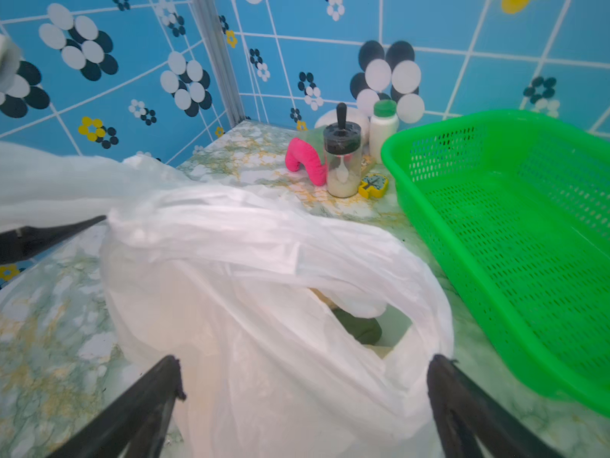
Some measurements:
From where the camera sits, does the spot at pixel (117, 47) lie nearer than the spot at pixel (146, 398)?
no

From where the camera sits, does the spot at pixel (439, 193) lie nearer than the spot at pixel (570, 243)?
no

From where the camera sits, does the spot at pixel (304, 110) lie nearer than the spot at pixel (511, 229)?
no

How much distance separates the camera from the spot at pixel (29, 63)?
about 16.3 inches

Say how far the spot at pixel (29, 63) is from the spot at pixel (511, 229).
about 32.5 inches

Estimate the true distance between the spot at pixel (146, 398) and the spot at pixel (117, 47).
about 27.1 inches

